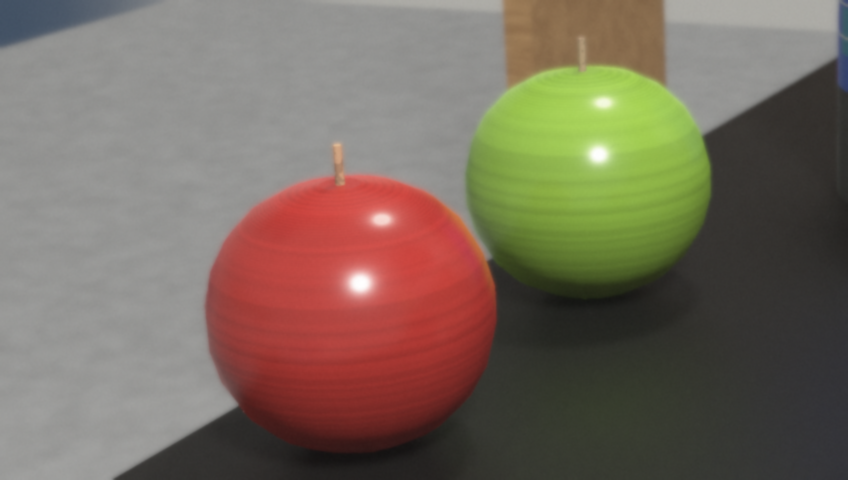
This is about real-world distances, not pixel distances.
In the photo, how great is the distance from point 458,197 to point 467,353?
337.9 cm

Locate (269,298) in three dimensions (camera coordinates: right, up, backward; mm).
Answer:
(-37, -14, -432)

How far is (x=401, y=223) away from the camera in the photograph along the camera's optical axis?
1.438 feet

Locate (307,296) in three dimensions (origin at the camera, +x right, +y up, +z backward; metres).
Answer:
(-0.028, -0.013, -0.428)

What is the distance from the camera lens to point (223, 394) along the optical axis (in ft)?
9.405

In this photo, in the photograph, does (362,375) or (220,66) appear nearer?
(362,375)

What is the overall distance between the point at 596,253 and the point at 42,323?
2808mm

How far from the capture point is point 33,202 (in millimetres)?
3992

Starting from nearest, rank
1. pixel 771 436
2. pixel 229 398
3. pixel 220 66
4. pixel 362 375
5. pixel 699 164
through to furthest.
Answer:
pixel 362 375 → pixel 771 436 → pixel 699 164 → pixel 229 398 → pixel 220 66

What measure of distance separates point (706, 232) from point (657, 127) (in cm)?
9.5

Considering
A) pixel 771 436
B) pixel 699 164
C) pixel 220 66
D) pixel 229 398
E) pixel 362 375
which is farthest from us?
pixel 220 66

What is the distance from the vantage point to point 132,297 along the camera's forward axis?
3.341m

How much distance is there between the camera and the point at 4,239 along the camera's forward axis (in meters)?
3.741

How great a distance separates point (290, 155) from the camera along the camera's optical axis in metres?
4.233

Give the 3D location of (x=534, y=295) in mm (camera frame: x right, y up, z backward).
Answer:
(35, -17, -568)

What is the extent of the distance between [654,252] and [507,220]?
45 millimetres

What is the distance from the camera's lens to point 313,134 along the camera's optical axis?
440.8 cm

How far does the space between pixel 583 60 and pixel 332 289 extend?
0.507 ft

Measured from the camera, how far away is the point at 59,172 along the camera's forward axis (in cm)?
422.1

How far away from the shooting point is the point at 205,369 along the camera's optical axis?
2974 mm

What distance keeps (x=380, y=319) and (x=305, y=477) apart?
0.168ft

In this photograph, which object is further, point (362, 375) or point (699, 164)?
point (699, 164)

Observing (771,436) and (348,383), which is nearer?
(348,383)
